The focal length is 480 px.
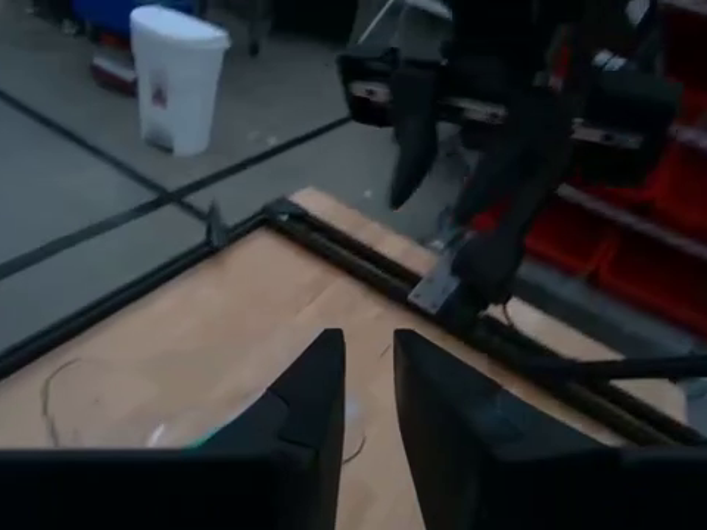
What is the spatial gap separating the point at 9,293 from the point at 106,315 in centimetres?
123.3

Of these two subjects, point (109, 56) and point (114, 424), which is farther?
point (109, 56)

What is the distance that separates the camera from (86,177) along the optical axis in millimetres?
2093

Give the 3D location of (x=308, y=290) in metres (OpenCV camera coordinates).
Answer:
(-0.070, 0.040, 0.729)

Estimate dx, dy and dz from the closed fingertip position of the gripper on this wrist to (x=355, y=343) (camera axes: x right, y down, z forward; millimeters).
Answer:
(-1, 90, 560)

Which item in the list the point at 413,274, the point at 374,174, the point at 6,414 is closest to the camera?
the point at 6,414

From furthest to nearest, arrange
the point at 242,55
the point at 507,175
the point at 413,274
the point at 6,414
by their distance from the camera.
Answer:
1. the point at 242,55
2. the point at 413,274
3. the point at 6,414
4. the point at 507,175

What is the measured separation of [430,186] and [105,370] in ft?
8.313

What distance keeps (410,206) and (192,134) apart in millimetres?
1209

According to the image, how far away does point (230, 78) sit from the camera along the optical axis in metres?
3.467

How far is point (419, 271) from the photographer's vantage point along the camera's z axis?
32.80 inches

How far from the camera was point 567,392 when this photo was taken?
69.4 centimetres

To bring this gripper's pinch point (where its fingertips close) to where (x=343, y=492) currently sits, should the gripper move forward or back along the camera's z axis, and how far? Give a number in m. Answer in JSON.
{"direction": "forward", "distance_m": 0.388}

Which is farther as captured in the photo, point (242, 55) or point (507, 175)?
point (242, 55)

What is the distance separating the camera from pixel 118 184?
6.950 ft

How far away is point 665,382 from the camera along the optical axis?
781mm

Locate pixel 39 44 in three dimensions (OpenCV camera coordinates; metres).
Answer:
(-2.116, -1.483, 3.072)

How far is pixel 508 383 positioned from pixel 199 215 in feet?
5.586

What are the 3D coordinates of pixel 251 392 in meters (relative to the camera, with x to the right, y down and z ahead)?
(-0.123, 0.152, 0.561)

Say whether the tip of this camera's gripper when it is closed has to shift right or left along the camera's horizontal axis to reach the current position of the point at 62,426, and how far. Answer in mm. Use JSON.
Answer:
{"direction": "left", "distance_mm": 299}

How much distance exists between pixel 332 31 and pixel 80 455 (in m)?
5.093

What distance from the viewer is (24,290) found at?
4.993ft

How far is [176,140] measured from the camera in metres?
2.402

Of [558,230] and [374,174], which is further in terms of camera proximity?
[374,174]

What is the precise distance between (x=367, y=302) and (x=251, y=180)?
72.87 inches

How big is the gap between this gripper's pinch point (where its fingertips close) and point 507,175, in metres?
0.165

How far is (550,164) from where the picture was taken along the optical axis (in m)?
0.263
